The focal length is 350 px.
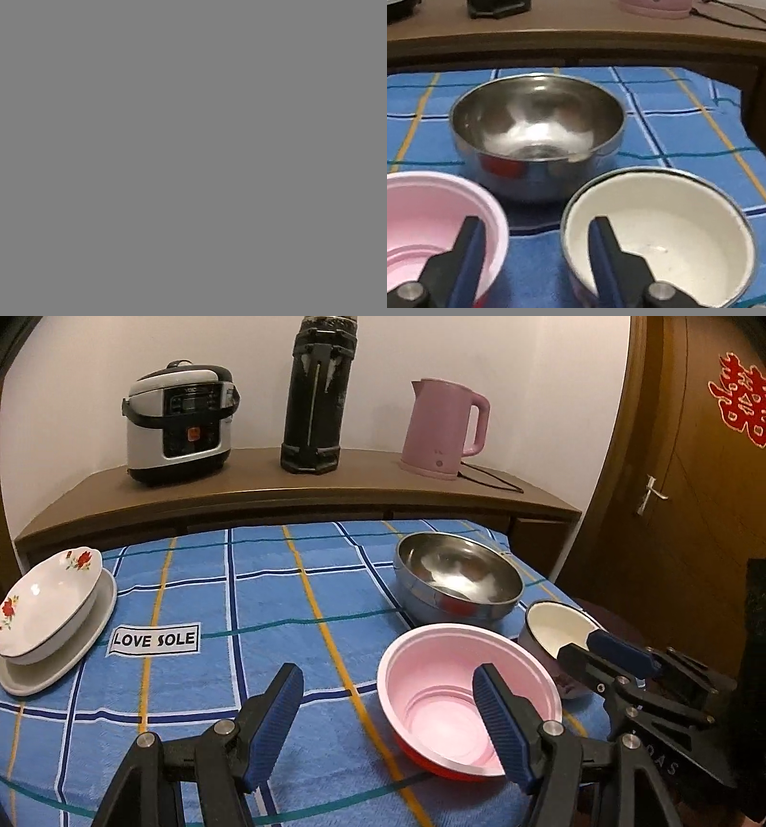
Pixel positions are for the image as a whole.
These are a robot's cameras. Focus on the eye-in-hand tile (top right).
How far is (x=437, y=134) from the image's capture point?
315mm

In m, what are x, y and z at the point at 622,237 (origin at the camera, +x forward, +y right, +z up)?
(0.217, 0.030, -0.054)

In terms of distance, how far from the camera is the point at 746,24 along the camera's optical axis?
60.4 cm

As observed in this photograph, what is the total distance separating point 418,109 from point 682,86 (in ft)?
1.057

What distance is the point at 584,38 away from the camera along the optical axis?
0.470m

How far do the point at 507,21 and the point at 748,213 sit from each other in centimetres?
43.6

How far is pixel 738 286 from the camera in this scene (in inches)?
5.65

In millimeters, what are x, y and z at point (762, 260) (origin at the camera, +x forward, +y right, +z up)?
(209, 134, -75)

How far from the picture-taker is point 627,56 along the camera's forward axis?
1.626 feet

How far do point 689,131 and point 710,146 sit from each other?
0.099 feet

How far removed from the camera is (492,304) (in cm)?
17.6

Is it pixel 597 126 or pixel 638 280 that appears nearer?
pixel 638 280

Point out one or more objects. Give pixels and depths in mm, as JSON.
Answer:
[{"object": "steel bowl", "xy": [539, 132], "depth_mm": 288}, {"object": "white enamel bowl", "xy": [679, 238], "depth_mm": 215}, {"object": "pink bowl", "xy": [389, 233], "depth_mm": 189}, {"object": "wooden shelf", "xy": [545, 26], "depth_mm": 481}]

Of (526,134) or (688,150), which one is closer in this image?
(526,134)

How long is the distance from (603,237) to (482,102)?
19.5 centimetres

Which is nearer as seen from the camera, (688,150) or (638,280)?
(638,280)

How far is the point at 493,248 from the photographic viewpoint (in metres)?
0.157

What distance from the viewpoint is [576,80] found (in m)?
0.288
